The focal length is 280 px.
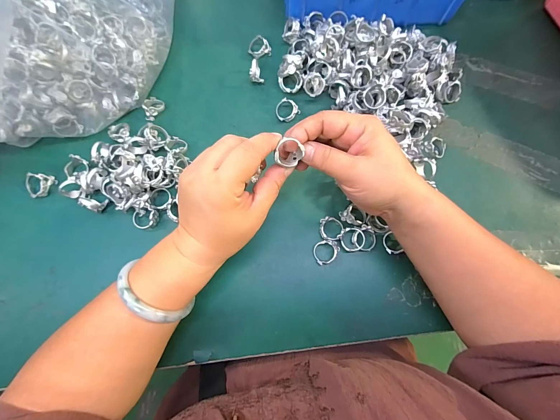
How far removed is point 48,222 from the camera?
0.997 ft

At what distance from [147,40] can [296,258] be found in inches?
12.69

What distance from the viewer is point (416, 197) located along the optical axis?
0.222 meters

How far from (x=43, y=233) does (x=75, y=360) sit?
16.5 cm

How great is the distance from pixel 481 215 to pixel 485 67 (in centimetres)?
20.1

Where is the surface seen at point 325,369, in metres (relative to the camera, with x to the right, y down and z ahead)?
(0.037, 0.130, 0.224)

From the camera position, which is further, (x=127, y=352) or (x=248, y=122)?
(x=248, y=122)

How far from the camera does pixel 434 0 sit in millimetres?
342

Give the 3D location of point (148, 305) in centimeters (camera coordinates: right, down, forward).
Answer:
(-10.4, 7.5, 21.7)

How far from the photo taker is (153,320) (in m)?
0.217

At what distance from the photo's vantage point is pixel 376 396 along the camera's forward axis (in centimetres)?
18.9

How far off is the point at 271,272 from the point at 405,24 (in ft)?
1.207

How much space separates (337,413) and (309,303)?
4.36 inches

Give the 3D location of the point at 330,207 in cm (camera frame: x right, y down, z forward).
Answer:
(5.7, -0.3, 31.7)

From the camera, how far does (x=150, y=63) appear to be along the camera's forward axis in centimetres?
33.7

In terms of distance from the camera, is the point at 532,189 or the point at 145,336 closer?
the point at 145,336

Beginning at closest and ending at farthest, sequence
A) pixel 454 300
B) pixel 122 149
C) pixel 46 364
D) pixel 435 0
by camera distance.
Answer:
pixel 46 364 → pixel 454 300 → pixel 122 149 → pixel 435 0

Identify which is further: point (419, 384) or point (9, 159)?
point (9, 159)

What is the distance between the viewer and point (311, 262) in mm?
300

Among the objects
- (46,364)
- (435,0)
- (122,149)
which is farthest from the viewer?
(435,0)

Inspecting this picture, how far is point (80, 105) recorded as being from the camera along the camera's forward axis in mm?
316

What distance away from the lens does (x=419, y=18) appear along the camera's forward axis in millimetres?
365

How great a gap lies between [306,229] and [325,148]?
0.108m
